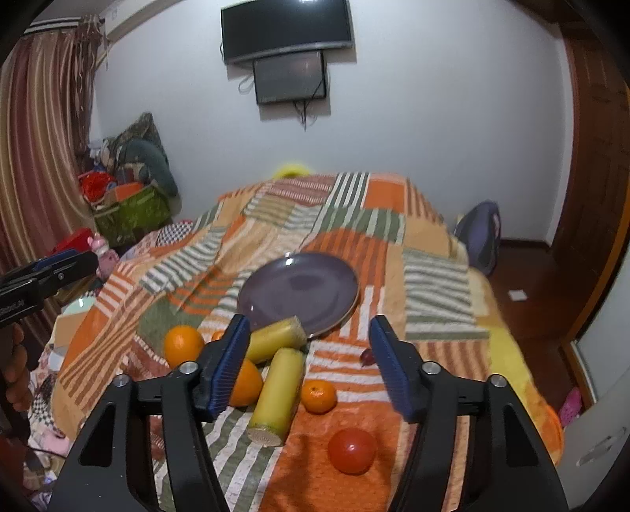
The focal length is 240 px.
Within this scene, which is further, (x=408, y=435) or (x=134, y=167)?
(x=134, y=167)

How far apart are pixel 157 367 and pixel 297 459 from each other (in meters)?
0.231

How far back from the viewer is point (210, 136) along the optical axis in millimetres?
1338

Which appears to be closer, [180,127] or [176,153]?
[180,127]

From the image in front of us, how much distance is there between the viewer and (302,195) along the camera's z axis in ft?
2.260

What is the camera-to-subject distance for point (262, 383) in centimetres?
23.4

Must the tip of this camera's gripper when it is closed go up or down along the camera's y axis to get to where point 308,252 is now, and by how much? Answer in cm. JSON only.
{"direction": "up", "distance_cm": 5.2}

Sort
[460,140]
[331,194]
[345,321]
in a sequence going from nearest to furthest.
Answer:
[345,321] → [331,194] → [460,140]

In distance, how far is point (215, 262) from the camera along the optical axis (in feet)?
1.548

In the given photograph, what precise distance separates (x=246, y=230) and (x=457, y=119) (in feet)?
4.510

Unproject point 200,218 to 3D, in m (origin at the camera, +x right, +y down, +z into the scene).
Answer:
(-0.343, -0.135, 0.715)

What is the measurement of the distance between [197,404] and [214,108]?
1.635 metres

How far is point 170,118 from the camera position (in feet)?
4.153

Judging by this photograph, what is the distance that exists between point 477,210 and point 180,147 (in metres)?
1.983

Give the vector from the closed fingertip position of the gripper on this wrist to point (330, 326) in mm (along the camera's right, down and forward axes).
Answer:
(28, 48, 180)

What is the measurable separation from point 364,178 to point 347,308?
0.553 m

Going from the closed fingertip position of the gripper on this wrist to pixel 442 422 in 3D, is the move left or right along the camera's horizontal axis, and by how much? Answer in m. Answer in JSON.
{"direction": "right", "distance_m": 0.036}

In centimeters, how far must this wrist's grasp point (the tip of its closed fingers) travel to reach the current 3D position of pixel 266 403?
13.7

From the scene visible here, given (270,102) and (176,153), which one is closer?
(270,102)

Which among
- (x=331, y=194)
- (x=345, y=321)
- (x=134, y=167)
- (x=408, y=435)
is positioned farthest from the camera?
(x=134, y=167)

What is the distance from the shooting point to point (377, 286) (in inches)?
15.13

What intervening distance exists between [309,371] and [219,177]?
1.529 metres

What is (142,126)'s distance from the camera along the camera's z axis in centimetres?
121.3

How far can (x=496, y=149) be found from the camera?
42.76 inches

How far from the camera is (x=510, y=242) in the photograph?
141.5 cm

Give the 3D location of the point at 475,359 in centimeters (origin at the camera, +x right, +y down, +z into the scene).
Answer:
(22.1, 13.0, 24.5)

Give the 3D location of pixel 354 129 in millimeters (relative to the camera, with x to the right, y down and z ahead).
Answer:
(268, -748, 1227)
